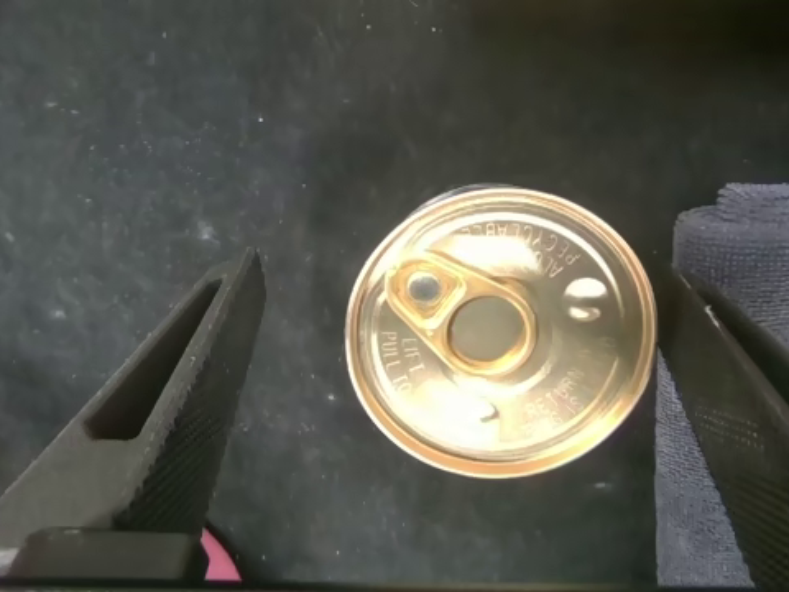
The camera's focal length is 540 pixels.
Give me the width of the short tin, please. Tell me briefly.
Looks like 6.5 cm.
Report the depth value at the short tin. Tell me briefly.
11.3 cm, roughly.
